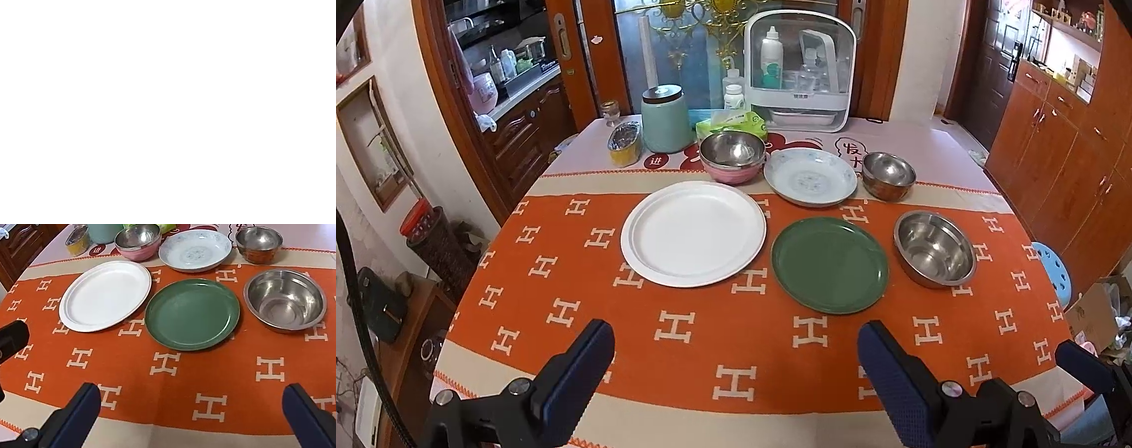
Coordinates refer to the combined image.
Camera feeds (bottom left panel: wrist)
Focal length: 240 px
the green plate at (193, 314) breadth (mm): 177
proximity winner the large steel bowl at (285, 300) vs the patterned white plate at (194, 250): large steel bowl
